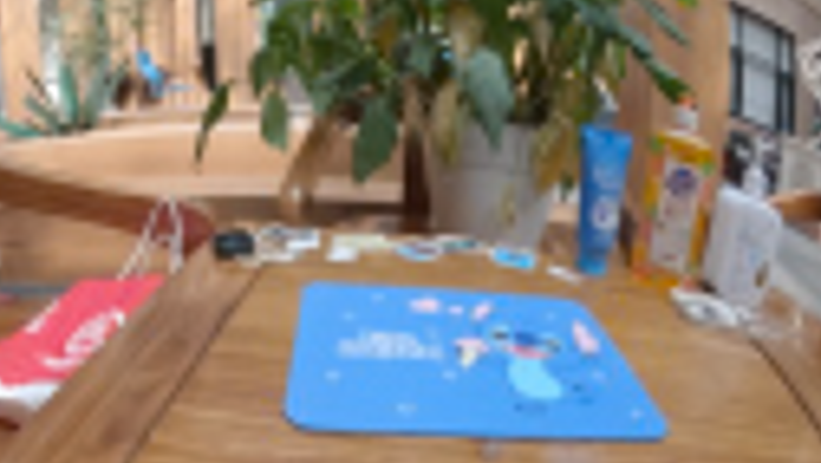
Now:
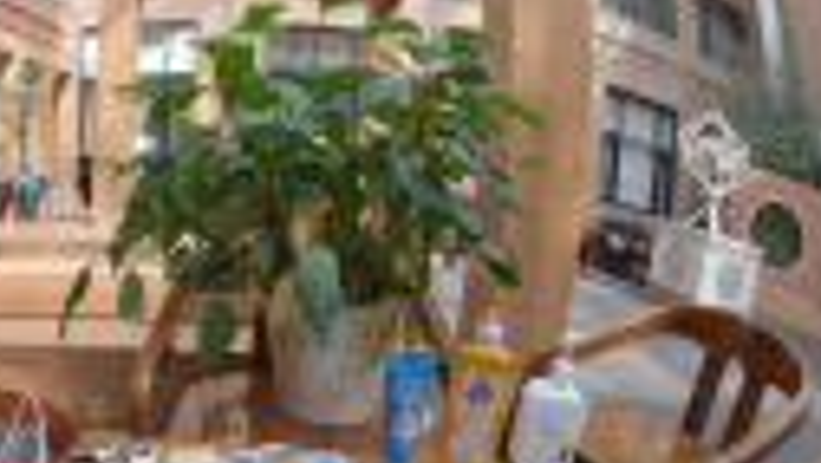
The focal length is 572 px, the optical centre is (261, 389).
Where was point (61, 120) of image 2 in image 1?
[179, 14]
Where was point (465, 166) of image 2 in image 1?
out of view
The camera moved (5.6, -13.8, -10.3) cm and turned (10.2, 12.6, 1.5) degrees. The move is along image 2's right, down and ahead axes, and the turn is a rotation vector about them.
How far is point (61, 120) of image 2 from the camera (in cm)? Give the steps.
Same point in image 1: (179, 14)
Lens distortion: too large to triangulate
Estimated depth ~ 615.8 cm
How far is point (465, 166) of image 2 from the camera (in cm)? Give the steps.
Same point in image 1: out of view, so can't triangulate
Estimated depth ~ 95.6 cm
